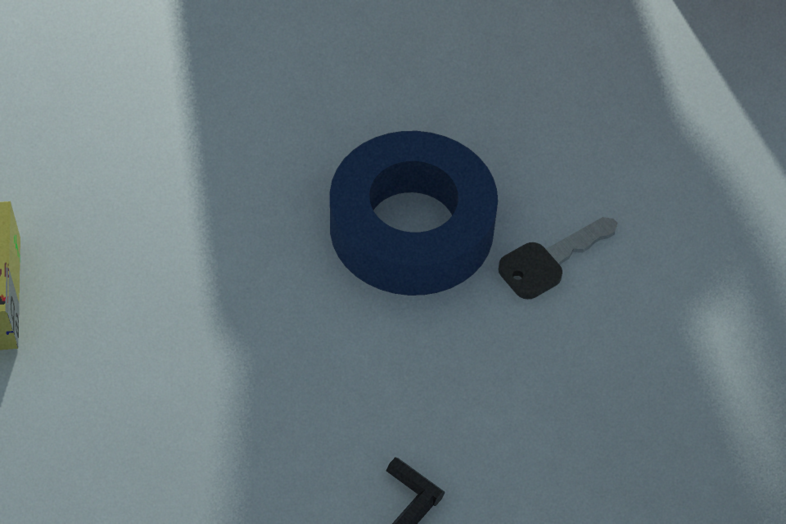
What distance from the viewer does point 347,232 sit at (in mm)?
577

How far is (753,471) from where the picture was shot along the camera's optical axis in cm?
54.9

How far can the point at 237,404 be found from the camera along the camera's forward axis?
0.558m

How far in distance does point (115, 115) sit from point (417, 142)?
0.393ft

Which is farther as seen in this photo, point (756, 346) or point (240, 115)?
point (240, 115)

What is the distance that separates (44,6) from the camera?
66.0 cm

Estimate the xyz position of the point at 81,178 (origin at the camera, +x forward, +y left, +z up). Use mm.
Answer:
(611, 116, 31)

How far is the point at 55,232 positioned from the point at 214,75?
94 mm

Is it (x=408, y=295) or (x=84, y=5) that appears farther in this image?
(x=84, y=5)

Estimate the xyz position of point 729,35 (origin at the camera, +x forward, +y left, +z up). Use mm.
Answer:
(662, -136, 92)

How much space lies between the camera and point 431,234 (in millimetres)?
578

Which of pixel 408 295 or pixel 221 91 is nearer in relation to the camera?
pixel 408 295

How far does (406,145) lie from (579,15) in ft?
0.368

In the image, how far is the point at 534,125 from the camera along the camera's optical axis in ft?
2.073

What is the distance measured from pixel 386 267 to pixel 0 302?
132 millimetres

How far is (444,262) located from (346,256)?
0.123 feet

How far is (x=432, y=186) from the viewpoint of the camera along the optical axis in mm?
605

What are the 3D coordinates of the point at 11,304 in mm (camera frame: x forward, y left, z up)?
(560, 130, -14)

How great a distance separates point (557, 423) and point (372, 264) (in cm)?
8.5

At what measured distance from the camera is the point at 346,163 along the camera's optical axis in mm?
595

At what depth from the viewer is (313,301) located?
58.3 cm
